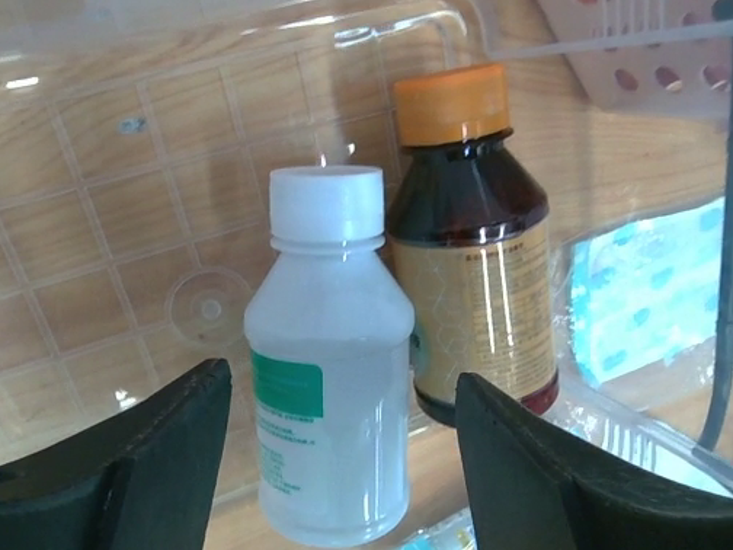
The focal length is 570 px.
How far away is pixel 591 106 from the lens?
203 mm

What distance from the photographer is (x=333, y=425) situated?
14.1 centimetres

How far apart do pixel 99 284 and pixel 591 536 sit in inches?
5.41

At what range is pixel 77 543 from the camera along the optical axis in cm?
6.3

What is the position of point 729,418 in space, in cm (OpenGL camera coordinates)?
(18.1, -7.2, -28.4)

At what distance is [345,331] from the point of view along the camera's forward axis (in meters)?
0.140

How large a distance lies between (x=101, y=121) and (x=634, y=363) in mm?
222

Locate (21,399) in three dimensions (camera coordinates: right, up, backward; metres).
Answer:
(-0.098, -0.035, -0.154)

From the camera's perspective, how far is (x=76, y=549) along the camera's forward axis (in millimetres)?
63

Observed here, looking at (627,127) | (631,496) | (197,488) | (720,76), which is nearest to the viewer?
(631,496)

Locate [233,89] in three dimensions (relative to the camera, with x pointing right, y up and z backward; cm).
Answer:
(-3.6, 5.0, -15.6)

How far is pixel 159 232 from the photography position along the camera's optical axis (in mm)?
158

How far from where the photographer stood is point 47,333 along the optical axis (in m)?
0.153

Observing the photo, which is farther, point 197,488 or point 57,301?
point 57,301

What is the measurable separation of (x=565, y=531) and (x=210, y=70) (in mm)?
136

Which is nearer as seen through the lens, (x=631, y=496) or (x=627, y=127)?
(x=631, y=496)

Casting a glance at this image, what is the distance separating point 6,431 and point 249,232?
0.090 m

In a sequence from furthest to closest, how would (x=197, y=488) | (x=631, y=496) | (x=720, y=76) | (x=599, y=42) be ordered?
(x=599, y=42), (x=720, y=76), (x=197, y=488), (x=631, y=496)

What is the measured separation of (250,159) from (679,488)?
5.12 inches

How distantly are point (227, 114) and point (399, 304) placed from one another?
2.77 inches

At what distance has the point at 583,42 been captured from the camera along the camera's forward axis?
0.175m

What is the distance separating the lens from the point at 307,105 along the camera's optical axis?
165 millimetres

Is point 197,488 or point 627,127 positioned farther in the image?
point 627,127
